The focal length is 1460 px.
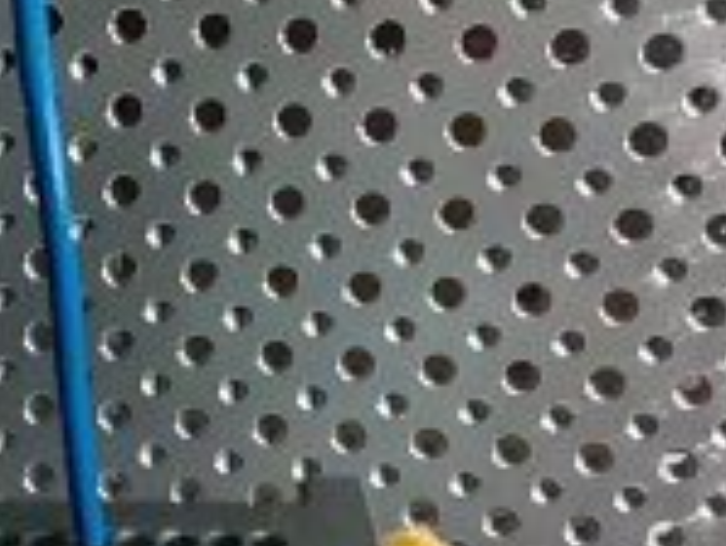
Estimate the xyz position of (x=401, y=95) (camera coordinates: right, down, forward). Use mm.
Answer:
(9, -41, 350)

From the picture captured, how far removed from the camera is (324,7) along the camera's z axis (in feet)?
1.126

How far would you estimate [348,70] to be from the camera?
348mm

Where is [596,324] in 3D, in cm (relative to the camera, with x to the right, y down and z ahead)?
(5.5, 1.3, 36.7)

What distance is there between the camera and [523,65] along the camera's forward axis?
34.8cm

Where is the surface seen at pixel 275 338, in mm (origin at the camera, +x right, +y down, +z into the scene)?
(-22, 16, 368)

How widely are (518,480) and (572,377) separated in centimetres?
3.0

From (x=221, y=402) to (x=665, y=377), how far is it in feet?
0.353

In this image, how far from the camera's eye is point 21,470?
0.379 m

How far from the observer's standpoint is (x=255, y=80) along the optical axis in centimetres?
35.1

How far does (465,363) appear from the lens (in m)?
0.370

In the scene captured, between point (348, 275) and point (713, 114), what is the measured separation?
0.293 feet

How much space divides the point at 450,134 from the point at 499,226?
0.025 metres

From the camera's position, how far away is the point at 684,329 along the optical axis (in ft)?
1.207

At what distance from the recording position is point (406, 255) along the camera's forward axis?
0.365 m

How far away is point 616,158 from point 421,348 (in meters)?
0.064

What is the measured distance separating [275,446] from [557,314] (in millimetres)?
77

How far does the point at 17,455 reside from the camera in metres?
0.378
